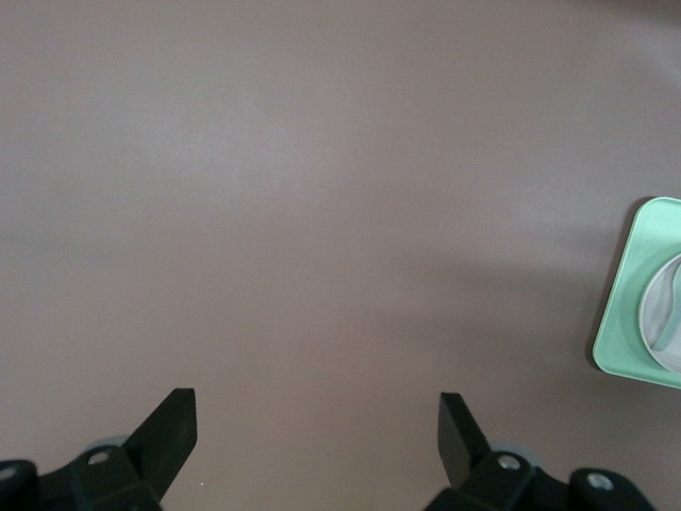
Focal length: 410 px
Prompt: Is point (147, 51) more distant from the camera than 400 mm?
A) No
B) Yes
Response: B

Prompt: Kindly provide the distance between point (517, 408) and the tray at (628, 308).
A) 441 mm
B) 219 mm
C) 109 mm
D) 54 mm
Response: B

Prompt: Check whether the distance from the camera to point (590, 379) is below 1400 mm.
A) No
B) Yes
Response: B

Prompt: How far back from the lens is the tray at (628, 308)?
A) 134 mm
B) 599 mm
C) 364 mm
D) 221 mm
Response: B

